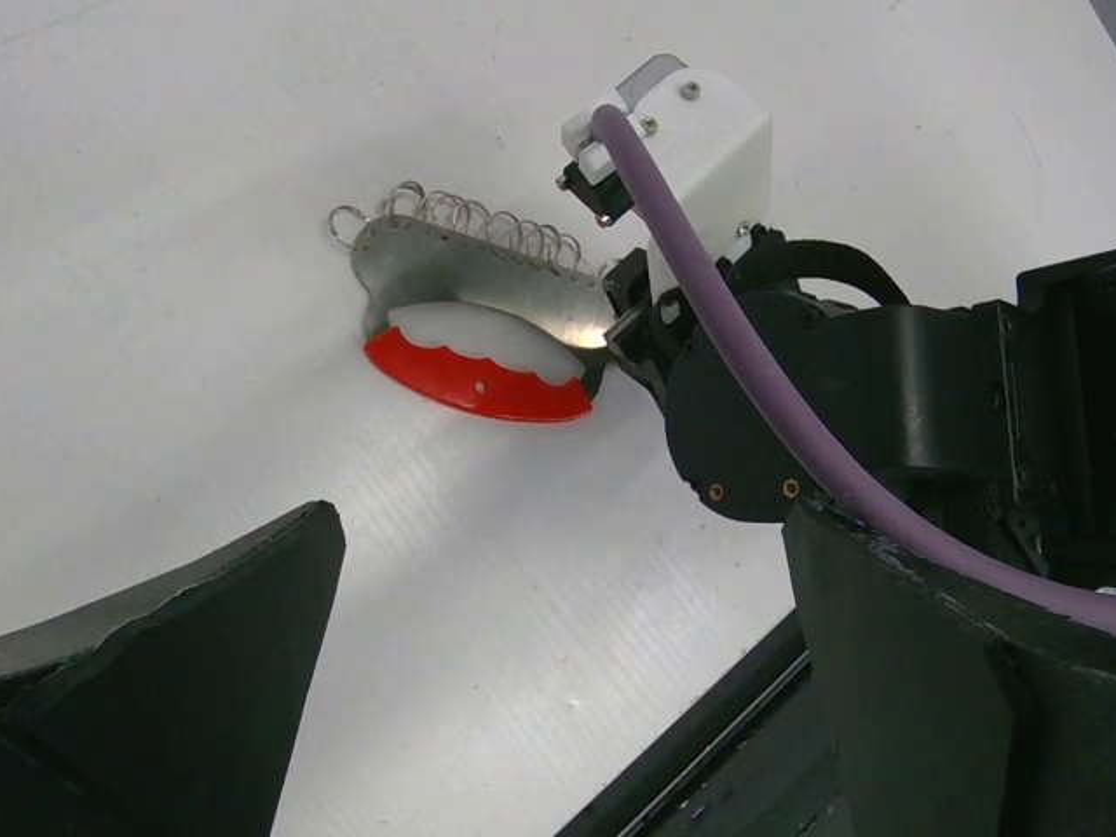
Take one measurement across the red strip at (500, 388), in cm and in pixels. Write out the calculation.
Actual span ~ 11.5 cm
Opposite edges: (365, 350), (587, 413)
Span in pixels = sqrt((587 - 365)**2 + (413 - 350)**2) = 231 px
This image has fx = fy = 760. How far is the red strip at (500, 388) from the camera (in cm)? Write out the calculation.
Distance from the camera = focal length * actual span / span in pixels = 760 * 11.5 / 231 = 37.8 cm
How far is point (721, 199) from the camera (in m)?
0.24
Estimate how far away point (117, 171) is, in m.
0.34
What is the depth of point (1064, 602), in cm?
14.5
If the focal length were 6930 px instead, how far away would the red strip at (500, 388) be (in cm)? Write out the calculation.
Distance from the camera = focal length * actual span / span in pixels = 6930 * 11.5 / 231 = 345.0 cm
